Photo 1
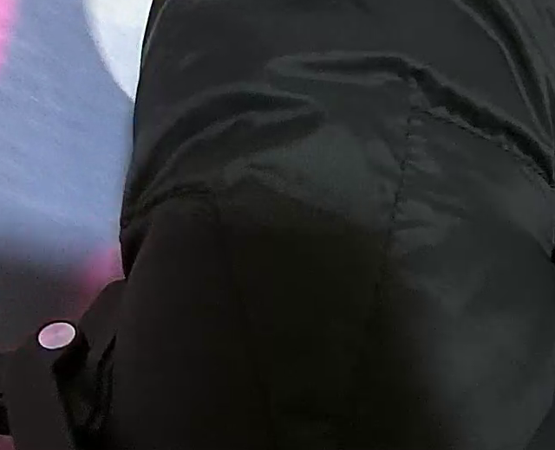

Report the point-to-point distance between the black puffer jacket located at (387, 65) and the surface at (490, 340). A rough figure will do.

Roughly 6 centimeters

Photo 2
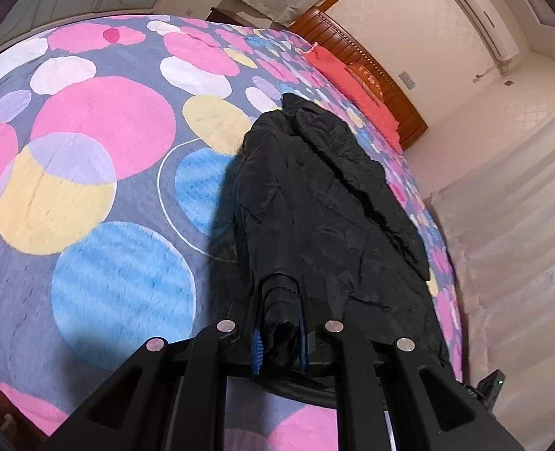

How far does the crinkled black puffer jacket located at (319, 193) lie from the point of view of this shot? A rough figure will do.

Roughly 30 centimeters

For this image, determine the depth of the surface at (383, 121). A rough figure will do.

Roughly 135 centimeters

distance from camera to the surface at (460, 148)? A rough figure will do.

Roughly 118 centimeters

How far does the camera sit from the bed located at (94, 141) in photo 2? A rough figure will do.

Roughly 14 centimeters

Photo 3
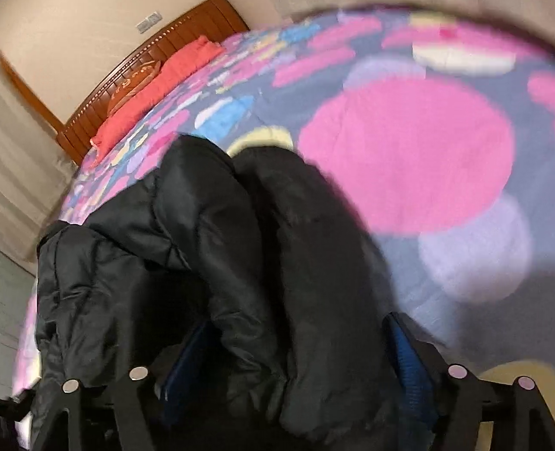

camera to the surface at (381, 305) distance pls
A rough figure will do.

Roughly 10 centimeters

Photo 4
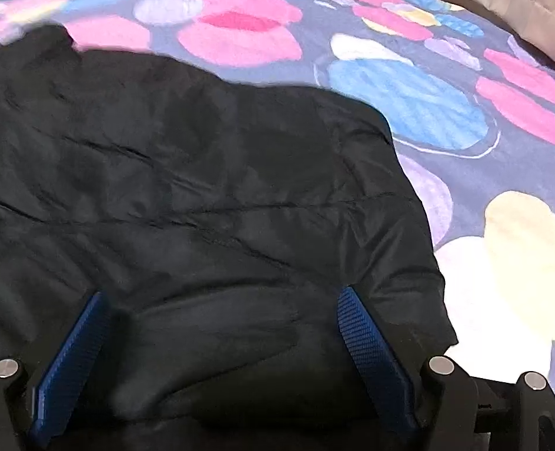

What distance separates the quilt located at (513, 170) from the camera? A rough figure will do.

Roughly 23 centimeters

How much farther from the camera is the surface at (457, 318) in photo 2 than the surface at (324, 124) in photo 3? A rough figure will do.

44 centimeters

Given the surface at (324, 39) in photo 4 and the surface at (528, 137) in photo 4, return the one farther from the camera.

The surface at (324, 39) in photo 4

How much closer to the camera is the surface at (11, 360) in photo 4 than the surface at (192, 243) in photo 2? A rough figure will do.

11 centimeters

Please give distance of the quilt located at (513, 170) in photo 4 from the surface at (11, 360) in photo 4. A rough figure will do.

Roughly 30 centimeters

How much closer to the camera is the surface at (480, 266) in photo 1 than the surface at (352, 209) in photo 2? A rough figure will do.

26 centimeters

